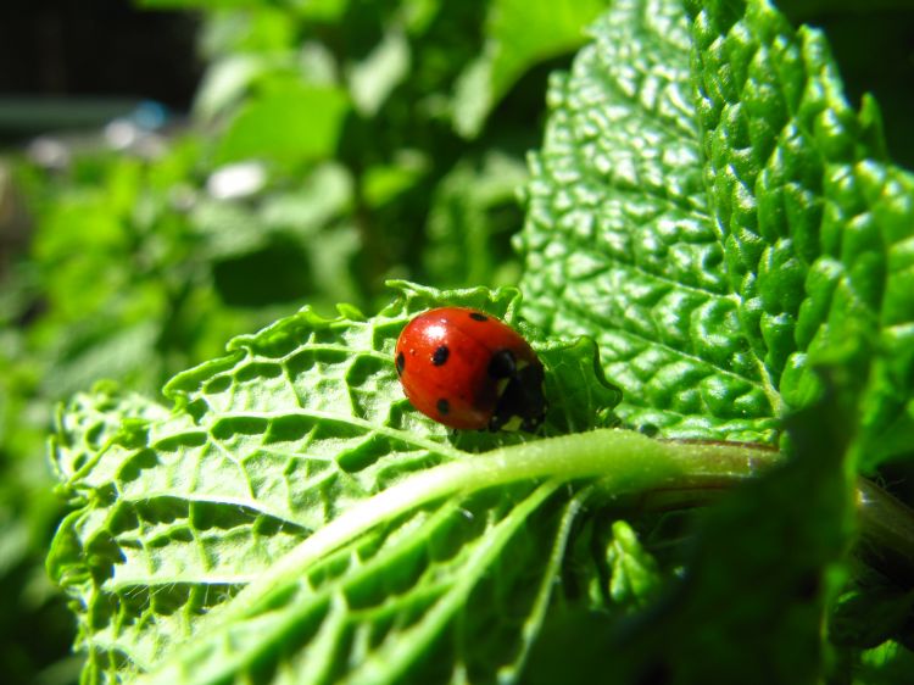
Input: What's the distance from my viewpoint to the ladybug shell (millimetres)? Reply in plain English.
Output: It's about 66 millimetres away.
